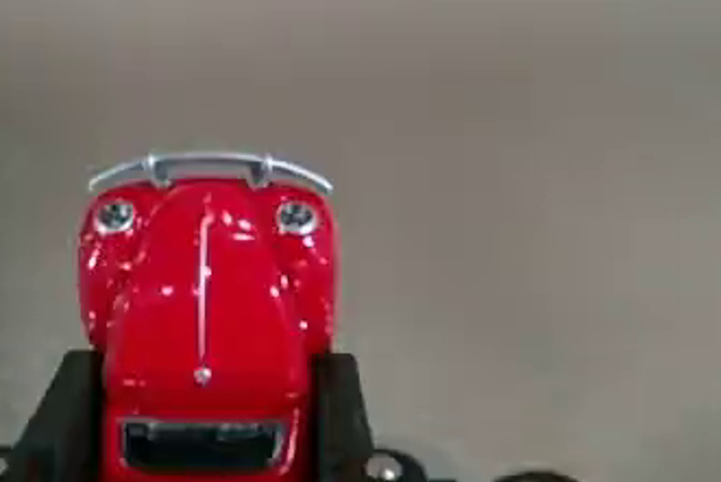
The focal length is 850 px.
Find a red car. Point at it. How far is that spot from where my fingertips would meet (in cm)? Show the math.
Where the fingertips would meet: pixel (213, 395), depth ≈ 15.6 cm
Red car: pixel (208, 249), depth ≈ 13.7 cm
Ahead = object depth - fingertip depth = 13.7 - 15.6 = -1.9 cm
Right of the fingertips ≈ 0.0 cm
Down from the fingertips ≈ -3.0 cm
Distance = √(ahead² + right² + down²) = √((-1.9)² + 0.0² + (-3.0)²) = 3.6 cm
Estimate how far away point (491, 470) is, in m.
0.495
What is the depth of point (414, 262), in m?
0.458
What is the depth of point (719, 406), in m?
0.490
